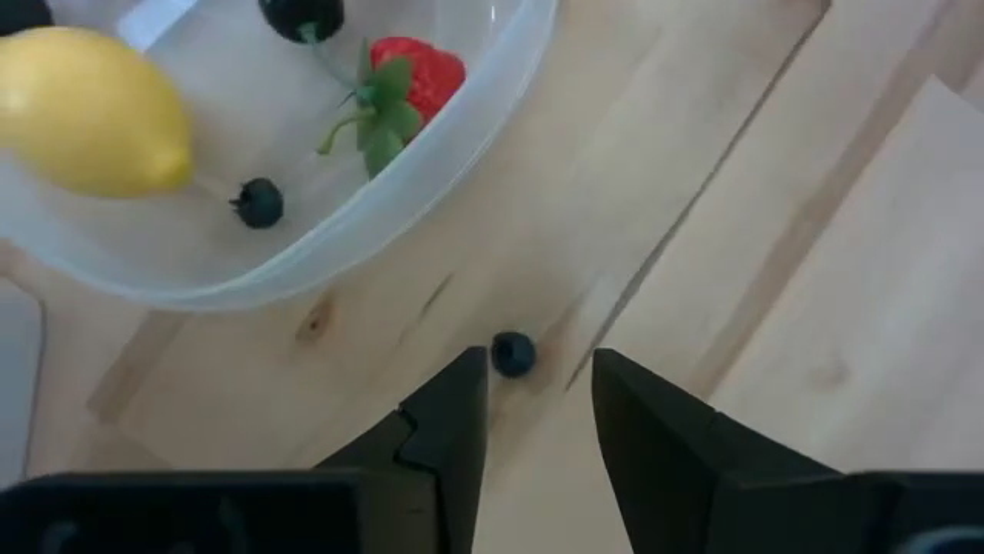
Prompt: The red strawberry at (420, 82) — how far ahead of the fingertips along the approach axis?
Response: The red strawberry at (420, 82) is 3.0 inches ahead.

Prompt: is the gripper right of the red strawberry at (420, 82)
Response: Yes

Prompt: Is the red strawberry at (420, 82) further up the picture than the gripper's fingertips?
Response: Yes.

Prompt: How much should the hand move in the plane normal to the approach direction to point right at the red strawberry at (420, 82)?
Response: Move the gripper 1.4 inches to the left and 2.4 inches up.

